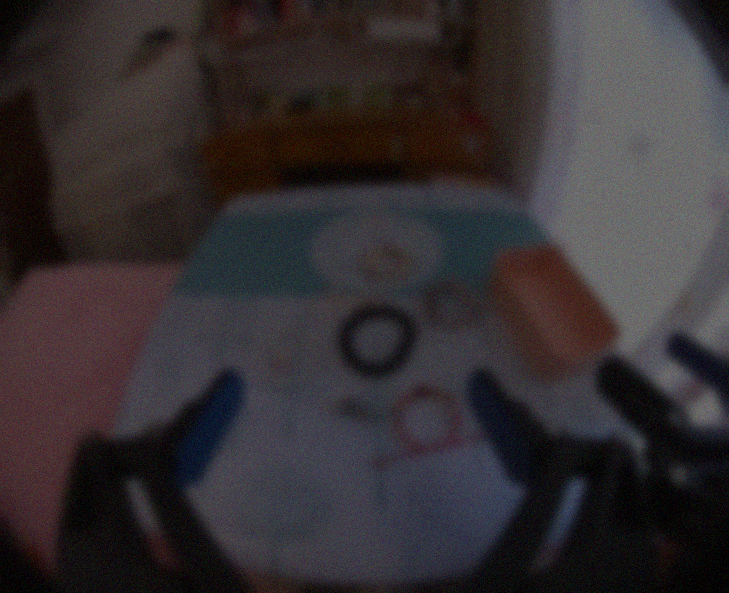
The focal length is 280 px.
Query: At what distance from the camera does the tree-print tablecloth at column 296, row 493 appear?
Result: Around 0.192 metres.
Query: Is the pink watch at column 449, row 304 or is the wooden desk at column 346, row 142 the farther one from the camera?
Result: The wooden desk.
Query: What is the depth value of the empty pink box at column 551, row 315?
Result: Around 0.308 metres.
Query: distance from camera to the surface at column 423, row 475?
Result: Around 0.200 metres.
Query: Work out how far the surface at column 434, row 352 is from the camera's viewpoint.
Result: Around 0.293 metres.
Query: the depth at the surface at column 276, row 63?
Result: Around 1.127 metres.
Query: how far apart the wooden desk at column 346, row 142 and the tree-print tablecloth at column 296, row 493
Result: Around 1.050 metres.
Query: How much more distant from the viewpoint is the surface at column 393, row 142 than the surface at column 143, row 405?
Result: Around 0.695 metres.
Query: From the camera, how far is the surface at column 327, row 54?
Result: Around 1.100 metres.
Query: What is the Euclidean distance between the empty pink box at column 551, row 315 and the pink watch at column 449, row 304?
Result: Around 0.149 metres.
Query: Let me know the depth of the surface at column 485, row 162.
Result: Around 0.943 metres.
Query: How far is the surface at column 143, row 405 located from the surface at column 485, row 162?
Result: Around 1.211 metres.
